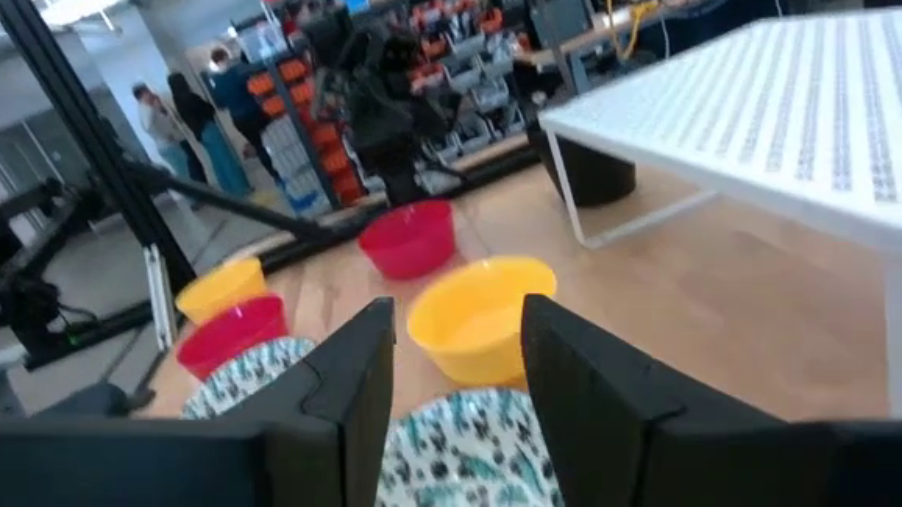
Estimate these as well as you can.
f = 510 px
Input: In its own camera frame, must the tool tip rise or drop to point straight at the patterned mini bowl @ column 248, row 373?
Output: down
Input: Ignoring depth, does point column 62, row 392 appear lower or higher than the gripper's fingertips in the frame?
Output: lower
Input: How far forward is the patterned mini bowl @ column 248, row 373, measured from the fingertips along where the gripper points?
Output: approximately 27 cm
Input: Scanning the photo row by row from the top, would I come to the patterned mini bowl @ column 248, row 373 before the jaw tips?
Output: no
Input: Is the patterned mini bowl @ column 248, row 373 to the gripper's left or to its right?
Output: left
